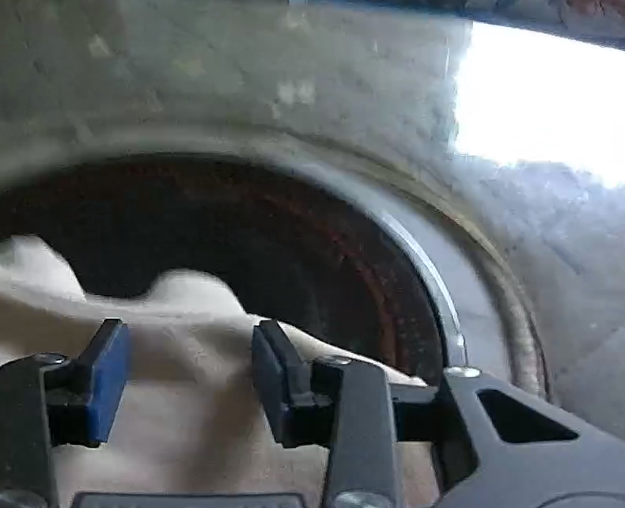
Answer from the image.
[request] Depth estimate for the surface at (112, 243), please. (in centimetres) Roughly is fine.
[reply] 23 cm.
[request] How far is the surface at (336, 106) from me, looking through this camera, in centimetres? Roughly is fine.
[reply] 32 cm.
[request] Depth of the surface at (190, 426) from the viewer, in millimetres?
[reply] 148 mm.
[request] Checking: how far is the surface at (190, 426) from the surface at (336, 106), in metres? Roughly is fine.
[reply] 0.21 m.
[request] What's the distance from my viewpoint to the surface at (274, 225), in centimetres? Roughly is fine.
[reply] 24 cm.
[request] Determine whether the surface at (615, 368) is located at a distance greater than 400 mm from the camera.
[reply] No.
